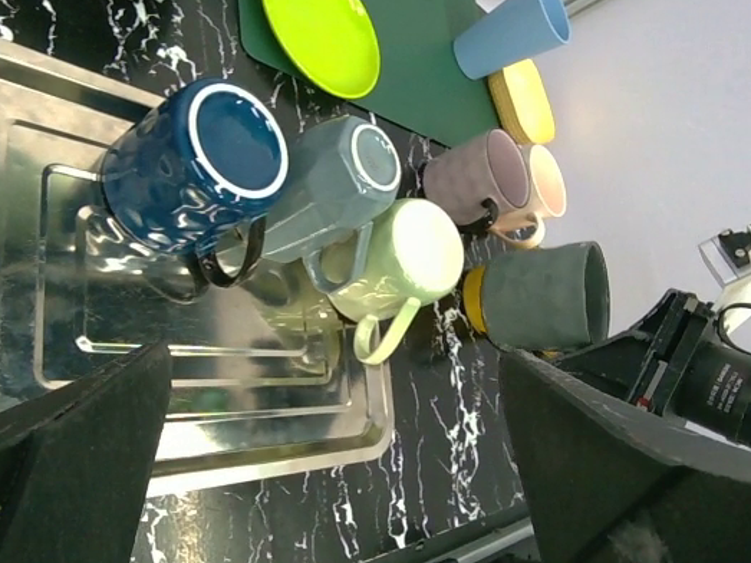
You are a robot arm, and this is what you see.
What's the horizontal offset of the dark blue mug from the tool tip in this view? Roughly is fine. Answer: Left by 0.08m
Is the fingertip distance to the metal tray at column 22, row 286 shorter than 0.1m? (yes/no) Answer: No
Tell me the along-axis distance from the gripper's tips to the dark blue mug. Roughly is fine. Answer: 0.16m
